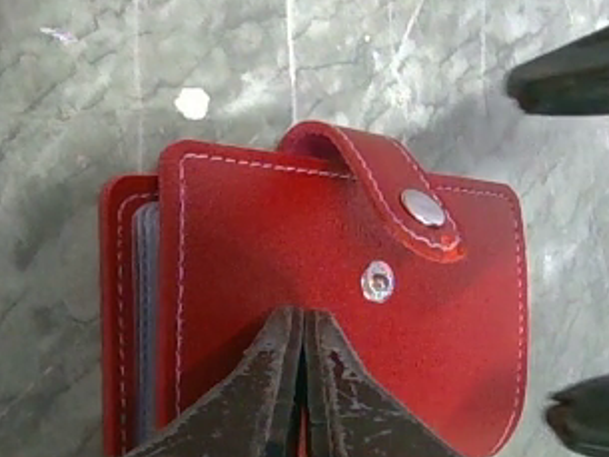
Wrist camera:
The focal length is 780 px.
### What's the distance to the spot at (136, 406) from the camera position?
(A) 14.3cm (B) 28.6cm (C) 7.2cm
A

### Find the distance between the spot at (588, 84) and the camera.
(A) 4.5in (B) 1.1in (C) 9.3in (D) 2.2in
A

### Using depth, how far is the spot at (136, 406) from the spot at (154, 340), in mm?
13mm

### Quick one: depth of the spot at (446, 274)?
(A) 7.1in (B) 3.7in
A

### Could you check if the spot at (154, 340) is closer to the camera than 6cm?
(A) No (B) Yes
A

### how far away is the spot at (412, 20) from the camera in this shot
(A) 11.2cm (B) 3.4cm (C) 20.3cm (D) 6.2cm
C

